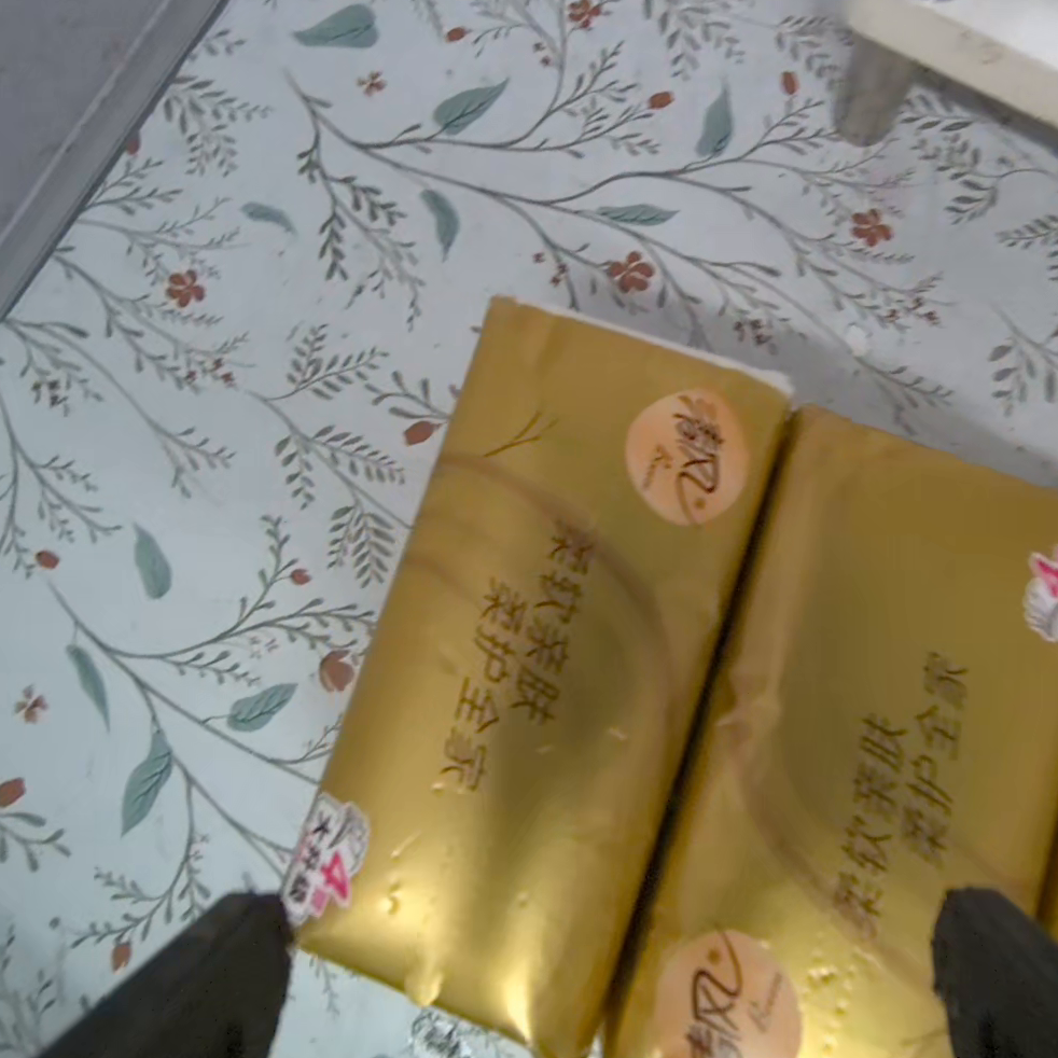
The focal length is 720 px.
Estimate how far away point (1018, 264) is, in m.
0.262
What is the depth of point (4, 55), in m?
0.287
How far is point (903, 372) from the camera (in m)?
0.255
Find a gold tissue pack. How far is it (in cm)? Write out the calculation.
Position in the image: (482, 820)
Opposite edges: (373, 638), (686, 736)
Apparent span = sqrt((686 - 373)**2 + (736 - 638)**2) = 328 px
Actual span ~ 7.4 cm
Distance = focal length * actual span / apparent span = 720 * 7.4 / 328 = 16.2 cm
